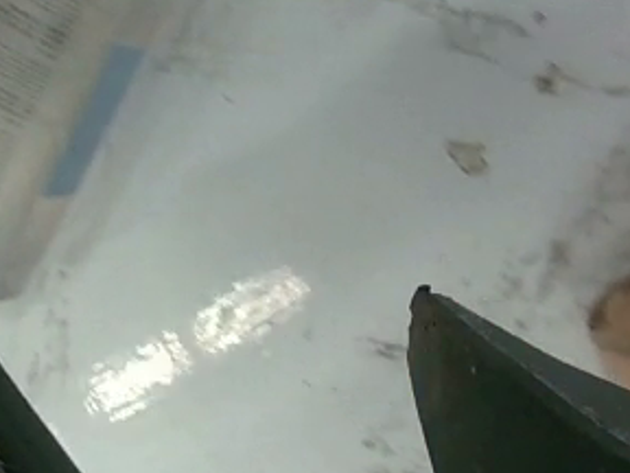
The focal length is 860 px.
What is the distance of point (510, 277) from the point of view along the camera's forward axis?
225mm

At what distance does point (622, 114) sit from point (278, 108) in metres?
0.080

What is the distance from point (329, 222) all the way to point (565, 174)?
57mm

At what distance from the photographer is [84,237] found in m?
0.225

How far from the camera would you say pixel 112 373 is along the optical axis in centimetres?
23.7

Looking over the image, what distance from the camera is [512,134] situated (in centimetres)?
21.4

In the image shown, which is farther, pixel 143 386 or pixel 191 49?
pixel 143 386

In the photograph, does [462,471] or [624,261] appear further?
[624,261]

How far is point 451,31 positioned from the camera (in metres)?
0.207

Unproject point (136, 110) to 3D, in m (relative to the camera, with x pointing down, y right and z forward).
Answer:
(-0.032, -0.046, 0.215)

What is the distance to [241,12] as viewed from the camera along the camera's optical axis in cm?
20.6

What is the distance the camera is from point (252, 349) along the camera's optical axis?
23.3 centimetres

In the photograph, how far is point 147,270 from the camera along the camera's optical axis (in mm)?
227

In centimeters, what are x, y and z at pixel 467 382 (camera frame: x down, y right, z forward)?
(2.0, 2.1, 12.6)

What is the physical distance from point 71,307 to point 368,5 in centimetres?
11.2

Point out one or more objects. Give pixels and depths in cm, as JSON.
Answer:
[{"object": "tube", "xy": [40, 86], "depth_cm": 17.3}]

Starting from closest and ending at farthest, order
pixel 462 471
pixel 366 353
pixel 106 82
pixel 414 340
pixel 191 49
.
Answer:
pixel 462 471, pixel 414 340, pixel 106 82, pixel 191 49, pixel 366 353
